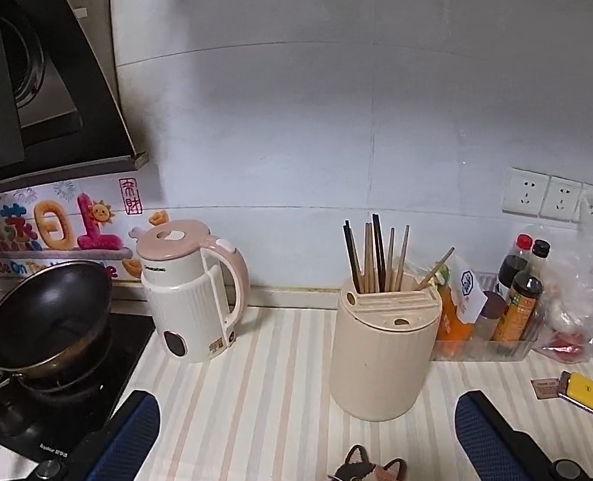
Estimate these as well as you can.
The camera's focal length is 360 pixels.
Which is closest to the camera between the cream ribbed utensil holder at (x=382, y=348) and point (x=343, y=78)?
cream ribbed utensil holder at (x=382, y=348)

